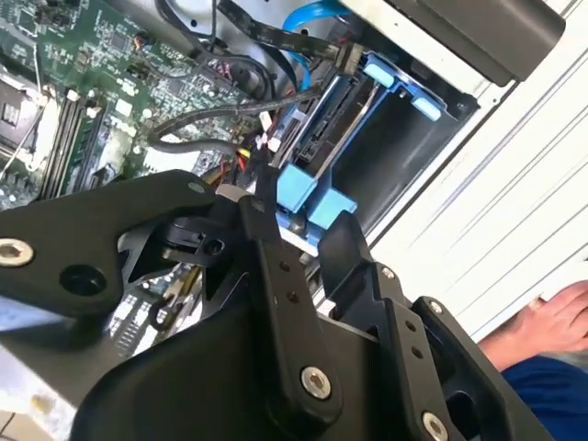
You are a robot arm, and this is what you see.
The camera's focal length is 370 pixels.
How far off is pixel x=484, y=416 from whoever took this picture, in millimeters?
88 millimeters.

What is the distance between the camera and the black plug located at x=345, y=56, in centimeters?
16 centimeters.

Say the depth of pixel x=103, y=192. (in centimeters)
9 centimeters.

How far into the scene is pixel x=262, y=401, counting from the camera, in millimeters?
65 millimeters.

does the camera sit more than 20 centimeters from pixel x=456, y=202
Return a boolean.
True

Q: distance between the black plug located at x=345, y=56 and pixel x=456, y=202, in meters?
0.27 meters.

